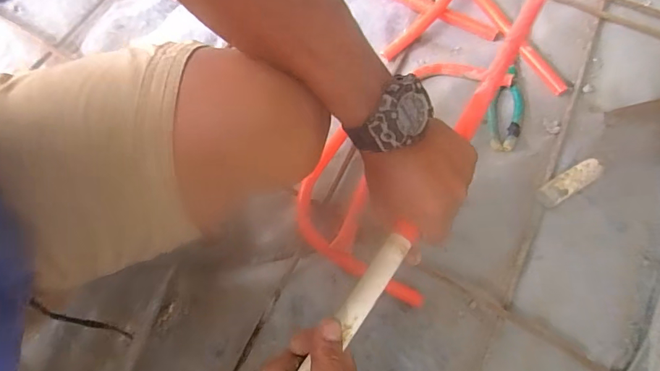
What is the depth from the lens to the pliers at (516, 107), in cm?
70.1
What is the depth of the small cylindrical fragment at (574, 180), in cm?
63.0
